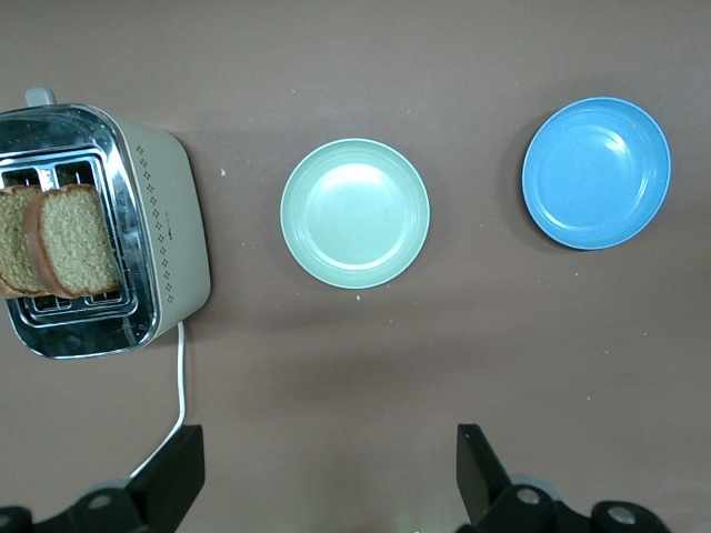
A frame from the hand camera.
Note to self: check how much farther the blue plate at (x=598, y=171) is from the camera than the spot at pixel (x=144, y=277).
The blue plate at (x=598, y=171) is more remote from the camera than the spot at pixel (x=144, y=277) by 14.9 cm.
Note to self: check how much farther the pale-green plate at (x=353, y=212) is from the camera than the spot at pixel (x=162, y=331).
The pale-green plate at (x=353, y=212) is more remote from the camera than the spot at pixel (x=162, y=331) by 12.4 cm.
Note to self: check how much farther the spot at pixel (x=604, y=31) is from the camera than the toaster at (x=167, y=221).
The spot at pixel (x=604, y=31) is more remote from the camera than the toaster at (x=167, y=221) by 8.4 cm.
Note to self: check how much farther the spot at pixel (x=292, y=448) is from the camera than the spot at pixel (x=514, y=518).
The spot at pixel (x=292, y=448) is more remote from the camera than the spot at pixel (x=514, y=518) by 55.9 cm.
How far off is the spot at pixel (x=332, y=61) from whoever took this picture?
Looking through the camera, the spot at pixel (x=332, y=61) is about 56.4 cm away.
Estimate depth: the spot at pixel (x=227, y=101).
From the lens, the spot at pixel (x=227, y=101) is about 57.2 cm away.
